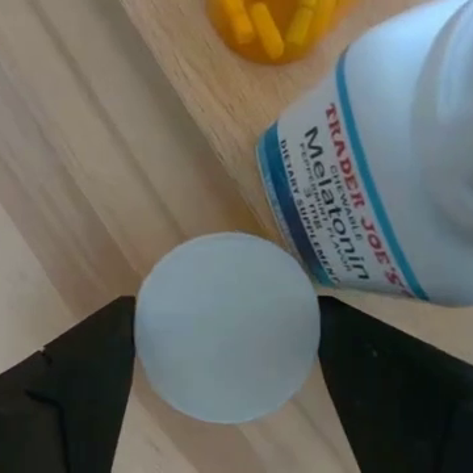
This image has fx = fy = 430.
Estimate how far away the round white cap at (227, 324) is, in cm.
10.1
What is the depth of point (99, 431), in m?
0.075
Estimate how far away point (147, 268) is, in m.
0.162
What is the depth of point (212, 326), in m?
0.099
